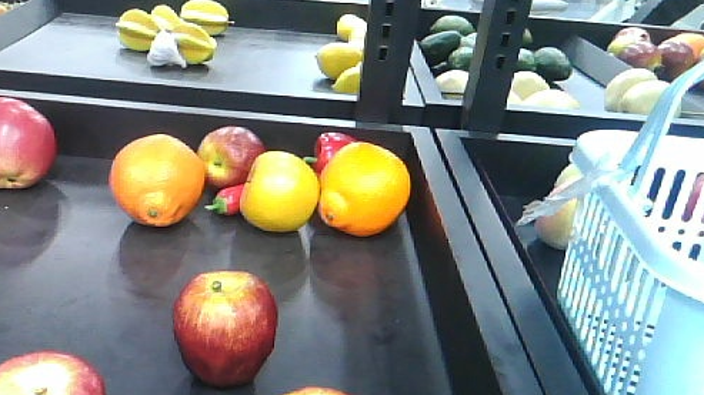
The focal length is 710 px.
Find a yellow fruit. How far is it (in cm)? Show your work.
Position in the image: (280, 190)
Edges: (268, 232), (293, 155)
Span in pixels = √((293 − 268)² + (232 − 155)²) = 81 px
Physical span ≈ 8.2 cm
Depth = focal length × physical span / span in pixels = 710 × 8.2 / 81 = 71.9 cm
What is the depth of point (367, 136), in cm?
85.2
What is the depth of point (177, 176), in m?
0.701
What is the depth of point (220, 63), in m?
1.330
